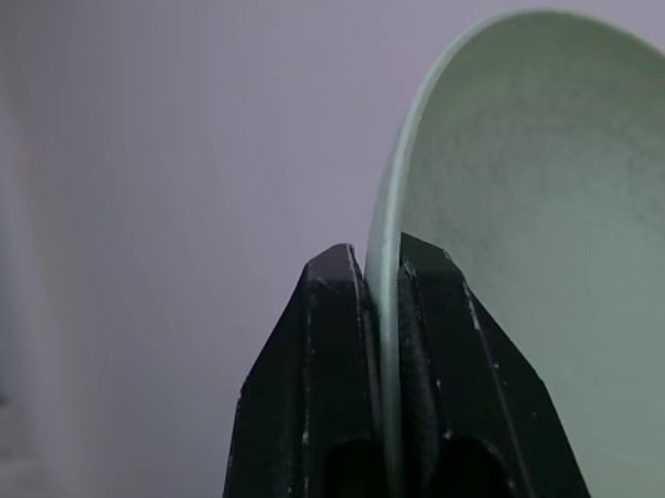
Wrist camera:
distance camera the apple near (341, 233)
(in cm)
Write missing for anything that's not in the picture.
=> missing
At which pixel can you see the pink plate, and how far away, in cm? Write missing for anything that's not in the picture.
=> missing
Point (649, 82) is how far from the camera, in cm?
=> 16.3 cm.
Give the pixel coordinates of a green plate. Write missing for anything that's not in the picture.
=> (572, 310)
